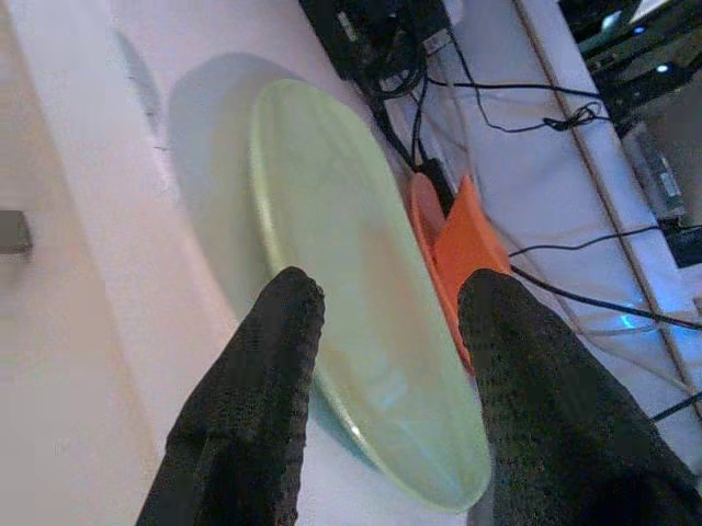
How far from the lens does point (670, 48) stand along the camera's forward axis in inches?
21.33

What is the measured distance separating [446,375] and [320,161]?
0.168 metres

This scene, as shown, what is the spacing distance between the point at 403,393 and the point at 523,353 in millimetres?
171

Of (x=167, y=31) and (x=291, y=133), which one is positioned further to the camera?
(x=291, y=133)

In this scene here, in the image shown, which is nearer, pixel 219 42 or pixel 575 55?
pixel 219 42

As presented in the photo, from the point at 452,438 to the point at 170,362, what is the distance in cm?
18.5

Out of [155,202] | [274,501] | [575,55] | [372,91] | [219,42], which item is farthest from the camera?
[575,55]

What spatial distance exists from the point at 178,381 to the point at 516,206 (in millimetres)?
536

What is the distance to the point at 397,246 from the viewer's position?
0.328 meters

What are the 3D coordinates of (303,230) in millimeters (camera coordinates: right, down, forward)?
(-25, -16, 196)

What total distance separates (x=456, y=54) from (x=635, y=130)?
24.2 cm

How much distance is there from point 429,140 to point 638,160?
0.246 meters

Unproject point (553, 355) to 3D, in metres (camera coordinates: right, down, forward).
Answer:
(0.029, 0.013, 0.066)

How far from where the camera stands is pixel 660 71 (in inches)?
21.10

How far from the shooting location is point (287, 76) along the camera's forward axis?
25.4cm

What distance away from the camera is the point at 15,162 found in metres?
0.156

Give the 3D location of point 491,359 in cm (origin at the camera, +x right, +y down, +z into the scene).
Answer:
(2.4, 1.7, 7.9)

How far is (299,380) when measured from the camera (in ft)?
0.249

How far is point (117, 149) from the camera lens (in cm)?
13.6

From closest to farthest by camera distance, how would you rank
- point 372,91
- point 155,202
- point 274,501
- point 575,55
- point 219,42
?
1. point 274,501
2. point 155,202
3. point 219,42
4. point 372,91
5. point 575,55

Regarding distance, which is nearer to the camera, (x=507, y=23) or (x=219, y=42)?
(x=219, y=42)

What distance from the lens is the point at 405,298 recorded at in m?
0.303

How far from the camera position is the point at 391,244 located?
1.047ft
